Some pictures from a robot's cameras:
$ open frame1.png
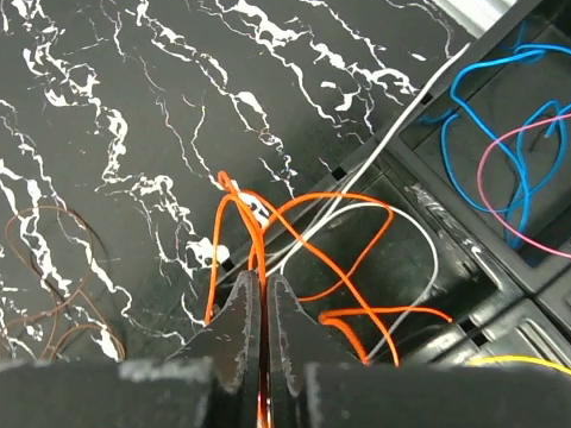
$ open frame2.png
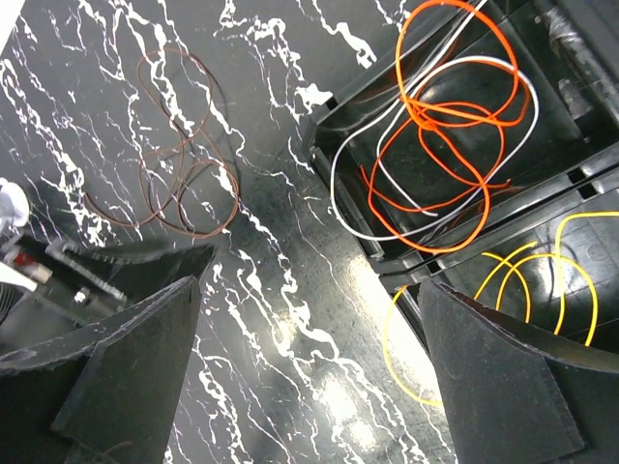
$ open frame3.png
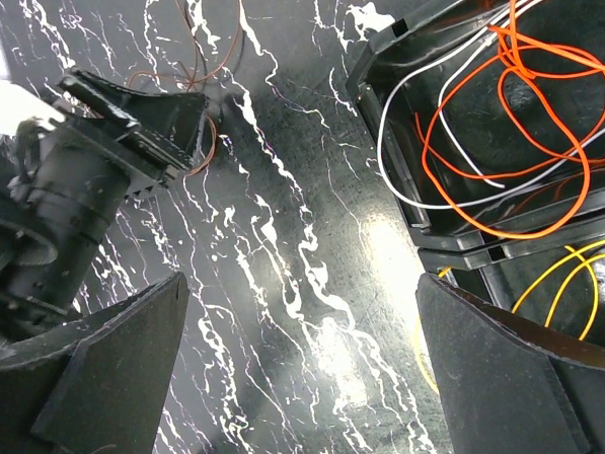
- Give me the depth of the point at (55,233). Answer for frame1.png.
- I'd say 0.422 m.
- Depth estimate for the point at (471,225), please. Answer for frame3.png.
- 0.213 m from the camera.
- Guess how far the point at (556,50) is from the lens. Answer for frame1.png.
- Somewhere near 0.326 m.
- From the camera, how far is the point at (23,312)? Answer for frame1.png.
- The point at (23,312) sits about 0.424 m away.
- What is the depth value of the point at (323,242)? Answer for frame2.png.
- Around 0.353 m.
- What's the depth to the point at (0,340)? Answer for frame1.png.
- The depth is 0.428 m.
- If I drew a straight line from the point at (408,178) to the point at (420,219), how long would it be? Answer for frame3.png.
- I'd say 0.026 m.
